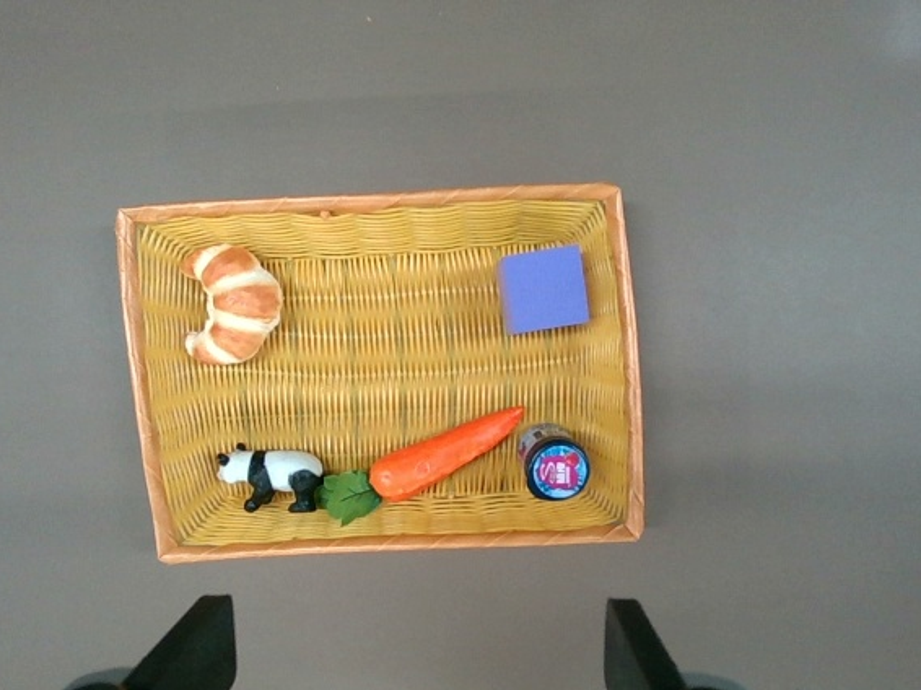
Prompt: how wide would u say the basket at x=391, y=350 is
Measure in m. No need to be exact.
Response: 0.28 m

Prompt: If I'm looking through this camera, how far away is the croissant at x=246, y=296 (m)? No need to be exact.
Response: 0.50 m

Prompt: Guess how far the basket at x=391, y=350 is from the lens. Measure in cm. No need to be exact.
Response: 55 cm

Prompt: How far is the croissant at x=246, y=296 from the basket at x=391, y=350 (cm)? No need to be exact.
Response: 13 cm

